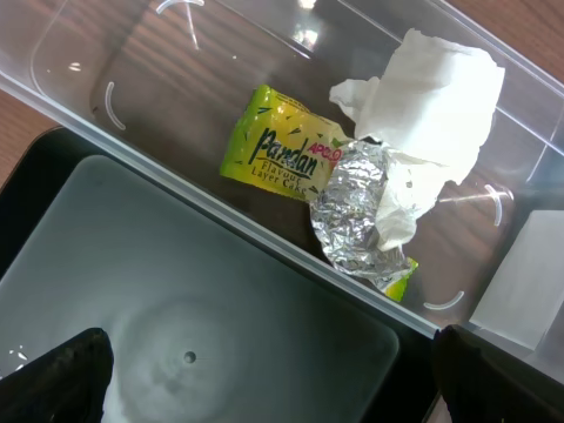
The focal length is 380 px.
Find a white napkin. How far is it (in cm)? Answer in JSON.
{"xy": [424, 109], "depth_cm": 19.9}
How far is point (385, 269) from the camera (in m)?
0.22
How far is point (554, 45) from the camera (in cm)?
28.8
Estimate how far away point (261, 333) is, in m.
0.25
